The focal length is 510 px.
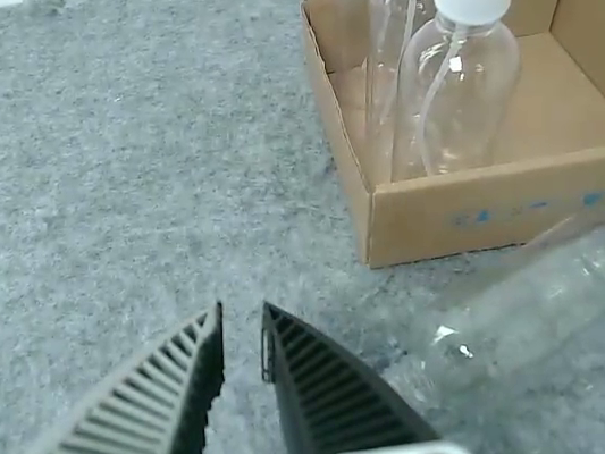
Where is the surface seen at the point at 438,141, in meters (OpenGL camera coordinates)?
(0.059, 0.037, -0.227)

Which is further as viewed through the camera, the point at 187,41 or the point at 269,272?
the point at 187,41

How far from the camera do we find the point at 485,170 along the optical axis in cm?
20.4

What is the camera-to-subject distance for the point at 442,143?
228mm

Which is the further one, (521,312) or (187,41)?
(187,41)

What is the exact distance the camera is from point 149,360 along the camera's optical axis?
0.104 meters

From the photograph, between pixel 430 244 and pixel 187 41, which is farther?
pixel 187 41

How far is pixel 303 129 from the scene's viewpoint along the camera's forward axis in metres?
0.301

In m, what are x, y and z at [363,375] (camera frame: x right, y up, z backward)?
(0.012, -0.029, -0.101)

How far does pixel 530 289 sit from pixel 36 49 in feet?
1.197

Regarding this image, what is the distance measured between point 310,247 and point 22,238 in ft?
0.515

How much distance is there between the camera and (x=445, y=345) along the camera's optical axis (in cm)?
19.9

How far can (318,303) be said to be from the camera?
0.235 meters

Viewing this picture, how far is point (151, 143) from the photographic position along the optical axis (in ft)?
1.003

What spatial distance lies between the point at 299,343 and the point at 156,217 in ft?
0.586

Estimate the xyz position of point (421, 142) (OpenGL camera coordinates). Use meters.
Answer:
(0.053, 0.038, -0.232)

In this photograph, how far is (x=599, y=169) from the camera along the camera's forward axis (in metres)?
0.208

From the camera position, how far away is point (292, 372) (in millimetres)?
105

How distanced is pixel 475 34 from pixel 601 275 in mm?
103

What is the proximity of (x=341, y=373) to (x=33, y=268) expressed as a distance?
216 millimetres

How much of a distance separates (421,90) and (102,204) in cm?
17.9
